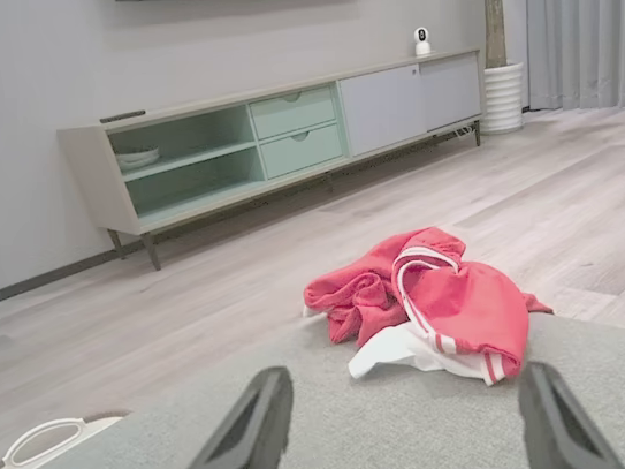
Prompt: Say the depth of the surface at (355, 88). (in m) Leave out the unit.
Response: 2.61

Prompt: I wonder if the garment at (432, 304) is further away from the camera than the low TV cabinet at (259, 148).
Response: no

Prompt: Please tell me whether the surface at (296, 141) or the surface at (170, 300) is farther from the camera.
Response: surface at (296, 141)

Prompt: What is the true 3D distance from the surface at (104, 365) to the low TV cabinet at (259, 148)? (in m) Leave out the unit.
Response: 1.17

Prompt: hey which is further back, the surface at (89, 67) or the surface at (466, 237)
Response: surface at (89, 67)

